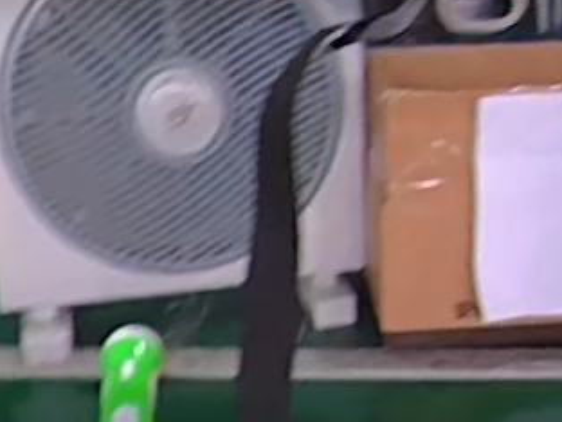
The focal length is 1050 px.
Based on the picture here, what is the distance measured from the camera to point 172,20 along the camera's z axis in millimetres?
1004

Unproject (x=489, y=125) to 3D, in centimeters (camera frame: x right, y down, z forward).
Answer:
(24.6, -10.1, 123.4)

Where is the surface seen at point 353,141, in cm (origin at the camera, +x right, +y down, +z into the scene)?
(7.6, -7.2, 108.3)

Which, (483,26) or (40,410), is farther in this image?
(40,410)

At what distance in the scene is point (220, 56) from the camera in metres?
1.018

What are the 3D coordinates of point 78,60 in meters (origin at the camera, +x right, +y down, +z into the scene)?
(-0.189, -0.141, 0.997)

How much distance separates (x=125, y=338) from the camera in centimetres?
99.7

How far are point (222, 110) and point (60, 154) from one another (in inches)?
6.30

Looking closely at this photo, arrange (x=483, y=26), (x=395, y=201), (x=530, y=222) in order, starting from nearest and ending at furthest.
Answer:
(x=483, y=26) < (x=395, y=201) < (x=530, y=222)

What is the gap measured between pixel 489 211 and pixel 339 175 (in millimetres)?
296

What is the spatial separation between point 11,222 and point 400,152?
0.381 metres

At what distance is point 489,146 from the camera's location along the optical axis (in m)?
1.263

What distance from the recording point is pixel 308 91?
3.493 ft

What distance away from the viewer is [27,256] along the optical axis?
3.421 feet

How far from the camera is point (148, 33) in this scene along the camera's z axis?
100.6 cm

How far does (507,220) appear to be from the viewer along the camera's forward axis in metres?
1.310

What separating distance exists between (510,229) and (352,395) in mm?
367

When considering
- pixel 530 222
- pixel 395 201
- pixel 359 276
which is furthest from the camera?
pixel 530 222

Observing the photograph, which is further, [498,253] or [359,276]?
[498,253]

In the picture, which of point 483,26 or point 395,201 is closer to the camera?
point 483,26

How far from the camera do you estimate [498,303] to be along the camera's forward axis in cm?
137.7

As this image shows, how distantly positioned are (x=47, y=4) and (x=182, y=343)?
35.6 centimetres

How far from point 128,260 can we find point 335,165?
234 millimetres
